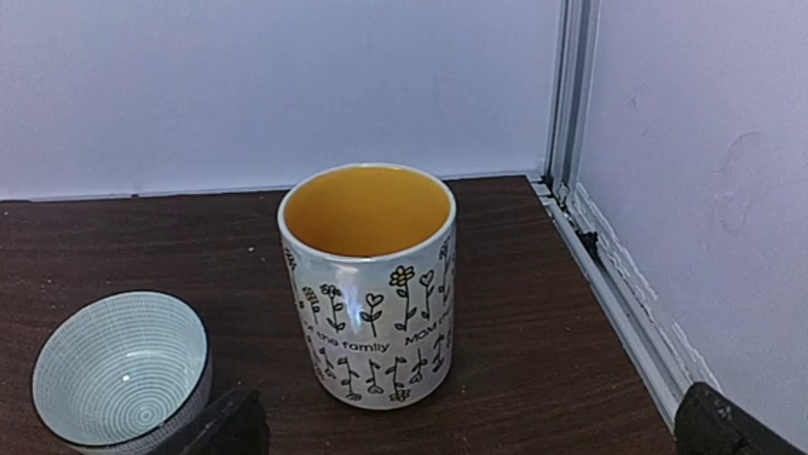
If you stood in front of the camera, facing it, which way, left or right, would you turn your head to look straight at the bowl at [120, 371]?
A: right B: left
A: right
Would it be wrong to say the part of the bowl at [120, 371] is in the right half of the picture?
A: no B: yes
B: yes
